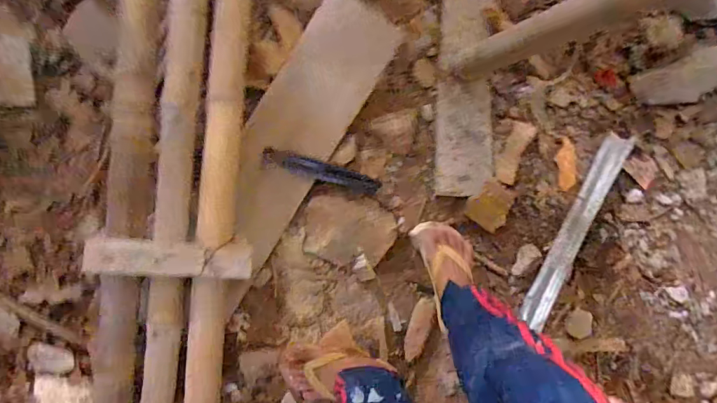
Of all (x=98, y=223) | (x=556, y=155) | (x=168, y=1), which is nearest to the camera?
(x=168, y=1)

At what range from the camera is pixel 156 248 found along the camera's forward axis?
0.77m

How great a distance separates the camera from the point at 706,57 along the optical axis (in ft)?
3.88

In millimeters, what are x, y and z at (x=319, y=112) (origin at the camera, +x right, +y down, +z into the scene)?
(-80, -181, 921)

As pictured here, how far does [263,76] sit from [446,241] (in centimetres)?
50.0

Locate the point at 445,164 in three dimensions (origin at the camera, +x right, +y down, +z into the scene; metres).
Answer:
(0.198, -0.085, 1.039)

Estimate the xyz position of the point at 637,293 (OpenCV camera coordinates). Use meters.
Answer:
(0.677, 0.223, 1.120)

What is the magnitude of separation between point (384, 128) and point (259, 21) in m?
0.33

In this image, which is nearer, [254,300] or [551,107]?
[254,300]

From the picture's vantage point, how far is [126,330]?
778mm

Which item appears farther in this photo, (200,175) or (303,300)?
(303,300)

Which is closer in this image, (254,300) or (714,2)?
(254,300)

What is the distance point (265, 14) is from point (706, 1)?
3.550 feet

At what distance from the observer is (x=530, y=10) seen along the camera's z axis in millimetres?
1128

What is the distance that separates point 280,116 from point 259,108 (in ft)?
0.15

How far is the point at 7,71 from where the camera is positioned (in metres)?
0.83

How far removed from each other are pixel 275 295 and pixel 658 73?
1098mm

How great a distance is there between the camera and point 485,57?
1.06 meters

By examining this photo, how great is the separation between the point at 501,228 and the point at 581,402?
2.047 ft

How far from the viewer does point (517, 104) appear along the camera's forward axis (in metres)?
1.08

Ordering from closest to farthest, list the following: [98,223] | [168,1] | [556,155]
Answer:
[168,1] < [98,223] < [556,155]

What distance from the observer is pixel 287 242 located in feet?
3.04

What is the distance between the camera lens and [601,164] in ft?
3.65
